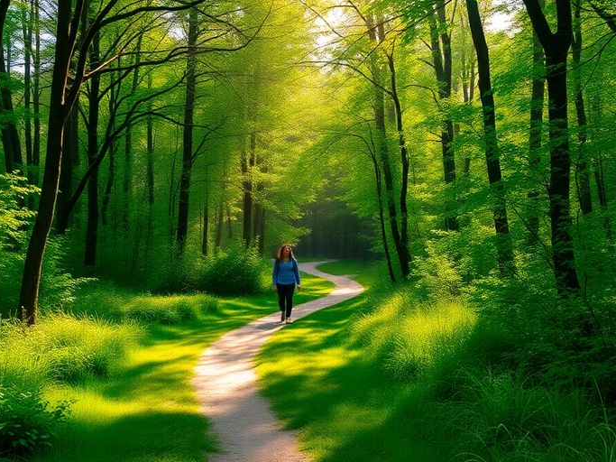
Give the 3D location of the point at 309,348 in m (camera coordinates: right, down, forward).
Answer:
(0.02, 2.24, 8.51)

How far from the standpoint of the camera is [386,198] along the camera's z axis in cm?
1673

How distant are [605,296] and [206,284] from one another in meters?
13.6

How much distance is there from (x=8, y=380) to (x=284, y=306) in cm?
687

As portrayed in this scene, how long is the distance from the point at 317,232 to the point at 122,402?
5658 centimetres

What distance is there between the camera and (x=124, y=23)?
14.2m

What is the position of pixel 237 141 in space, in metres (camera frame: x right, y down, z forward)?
(-3.16, -4.01, 19.79)

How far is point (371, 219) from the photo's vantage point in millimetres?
35574

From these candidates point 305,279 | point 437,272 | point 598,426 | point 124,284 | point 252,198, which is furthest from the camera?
point 305,279

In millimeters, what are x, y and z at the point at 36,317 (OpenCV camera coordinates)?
(-4955, 1570, 7889)

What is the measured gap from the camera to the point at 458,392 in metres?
4.85

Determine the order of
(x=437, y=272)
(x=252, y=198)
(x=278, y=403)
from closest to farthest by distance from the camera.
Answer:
(x=278, y=403)
(x=437, y=272)
(x=252, y=198)

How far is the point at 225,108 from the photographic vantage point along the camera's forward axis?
1845 cm

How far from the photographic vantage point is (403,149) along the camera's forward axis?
1483cm

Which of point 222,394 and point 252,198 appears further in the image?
point 252,198

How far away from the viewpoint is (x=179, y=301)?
1243cm

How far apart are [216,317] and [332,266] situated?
1345 inches

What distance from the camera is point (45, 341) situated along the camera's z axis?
6.94 m

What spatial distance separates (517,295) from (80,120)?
33866 millimetres

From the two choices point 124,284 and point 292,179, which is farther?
point 292,179

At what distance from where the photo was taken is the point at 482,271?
752 centimetres

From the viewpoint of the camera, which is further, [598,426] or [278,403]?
[278,403]

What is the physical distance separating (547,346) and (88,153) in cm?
1623
